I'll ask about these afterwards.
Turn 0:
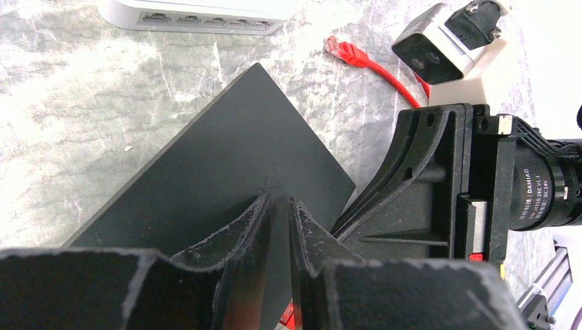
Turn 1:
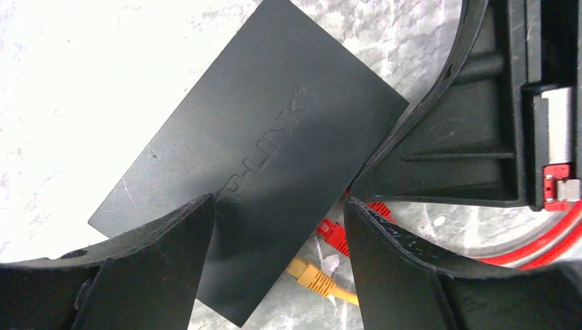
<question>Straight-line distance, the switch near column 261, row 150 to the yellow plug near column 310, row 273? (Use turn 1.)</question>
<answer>8 cm</answer>
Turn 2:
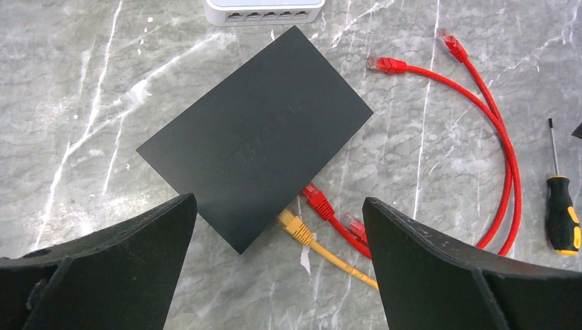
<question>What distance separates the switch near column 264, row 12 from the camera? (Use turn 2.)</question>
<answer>25 cm</answer>
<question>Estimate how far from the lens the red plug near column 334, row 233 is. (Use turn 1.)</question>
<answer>19 cm</answer>
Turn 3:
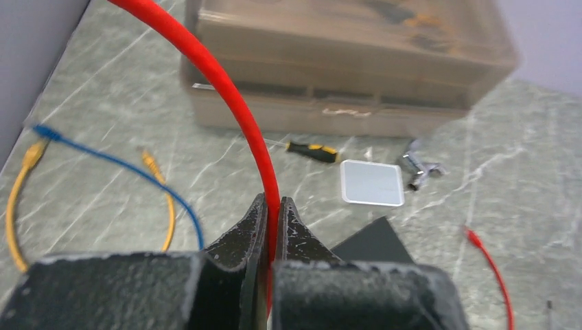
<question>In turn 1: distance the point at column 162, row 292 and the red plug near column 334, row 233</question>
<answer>12 cm</answer>
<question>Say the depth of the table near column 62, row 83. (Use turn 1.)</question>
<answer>17 cm</answer>
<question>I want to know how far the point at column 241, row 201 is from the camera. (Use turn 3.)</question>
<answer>43 cm</answer>
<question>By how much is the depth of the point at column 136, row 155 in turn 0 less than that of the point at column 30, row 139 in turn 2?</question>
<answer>6 cm</answer>
